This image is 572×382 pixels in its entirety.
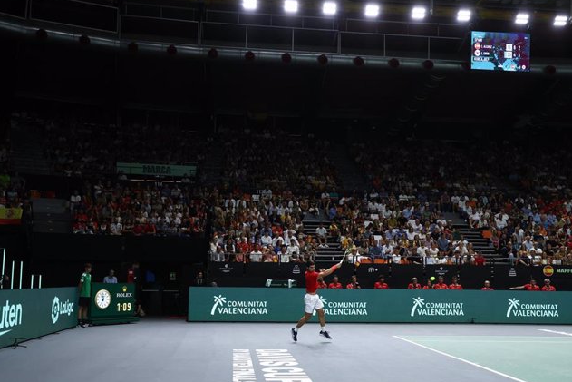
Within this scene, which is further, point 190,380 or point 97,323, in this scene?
point 97,323

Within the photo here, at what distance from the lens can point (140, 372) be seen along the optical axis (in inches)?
390

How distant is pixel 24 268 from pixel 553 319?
21.1m

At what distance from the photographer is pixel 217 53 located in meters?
30.4

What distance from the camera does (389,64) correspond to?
3143 centimetres

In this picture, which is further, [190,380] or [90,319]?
[90,319]

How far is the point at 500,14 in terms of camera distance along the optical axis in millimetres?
31198

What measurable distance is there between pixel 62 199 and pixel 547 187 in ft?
91.0

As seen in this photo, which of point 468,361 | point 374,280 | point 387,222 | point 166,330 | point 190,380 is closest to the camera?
point 190,380

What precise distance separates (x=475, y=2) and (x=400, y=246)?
44.5 ft

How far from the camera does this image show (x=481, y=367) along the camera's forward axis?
10.9m

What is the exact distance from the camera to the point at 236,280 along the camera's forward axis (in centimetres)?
2286

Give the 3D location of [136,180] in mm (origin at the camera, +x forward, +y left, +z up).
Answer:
(32704, 8371, 608)

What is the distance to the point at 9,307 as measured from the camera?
505 inches

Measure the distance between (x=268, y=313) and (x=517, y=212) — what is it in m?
16.9

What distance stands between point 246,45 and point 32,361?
74.7ft

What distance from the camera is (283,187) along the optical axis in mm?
32127

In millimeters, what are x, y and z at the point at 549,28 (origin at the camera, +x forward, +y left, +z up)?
(33688, -15070, 9269)

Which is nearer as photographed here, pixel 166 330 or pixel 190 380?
pixel 190 380

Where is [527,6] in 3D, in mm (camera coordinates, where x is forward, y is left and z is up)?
(30696, -12553, 9580)

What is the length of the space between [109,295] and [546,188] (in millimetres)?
27294

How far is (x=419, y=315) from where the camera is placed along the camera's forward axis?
72.3ft

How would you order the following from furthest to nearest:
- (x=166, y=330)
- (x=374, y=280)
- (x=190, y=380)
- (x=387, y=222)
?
1. (x=387, y=222)
2. (x=374, y=280)
3. (x=166, y=330)
4. (x=190, y=380)
